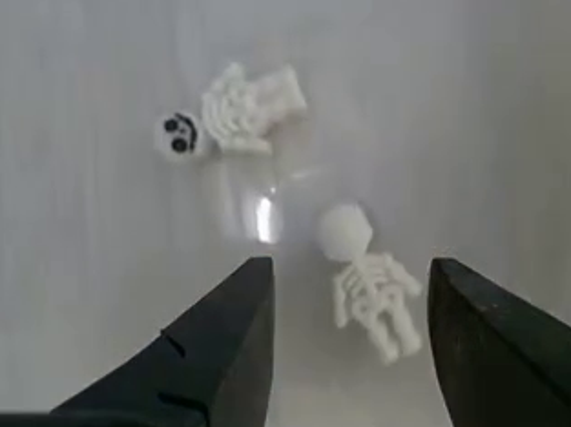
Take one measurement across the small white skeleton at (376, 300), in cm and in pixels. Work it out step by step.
Actual size ≈ 3.6 cm
Edge pixels: (358, 207), (389, 363)
Apparent size = sqrt((389 - 358)^2 + (363 - 207)^2) = 159 px
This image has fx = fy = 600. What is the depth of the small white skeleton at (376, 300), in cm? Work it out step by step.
Distance from the camera = focal length * actual size / apparent size = 600 * 3.6 / 159 = 13.6 cm
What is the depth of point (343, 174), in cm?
13.7
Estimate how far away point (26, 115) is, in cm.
14.8
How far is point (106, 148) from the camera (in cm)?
14.5
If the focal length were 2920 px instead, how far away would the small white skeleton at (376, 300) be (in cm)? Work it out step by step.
Distance from the camera = focal length * actual size / apparent size = 2920 * 3.6 / 159 = 66.1 cm
